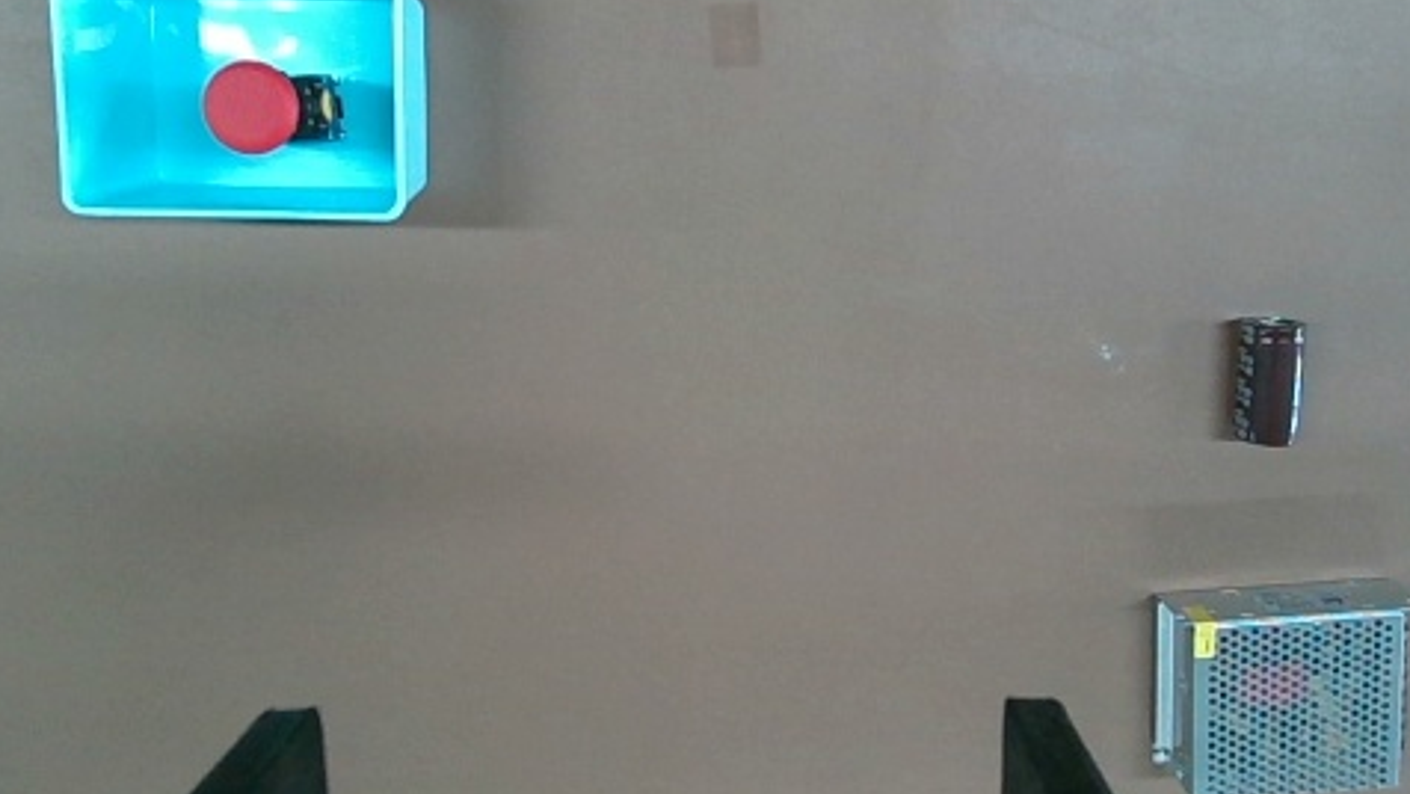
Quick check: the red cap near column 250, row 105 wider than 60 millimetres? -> no
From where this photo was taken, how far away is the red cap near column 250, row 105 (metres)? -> 0.477
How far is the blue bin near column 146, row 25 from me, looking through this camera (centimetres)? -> 53.9
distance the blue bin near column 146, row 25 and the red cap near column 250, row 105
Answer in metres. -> 0.110
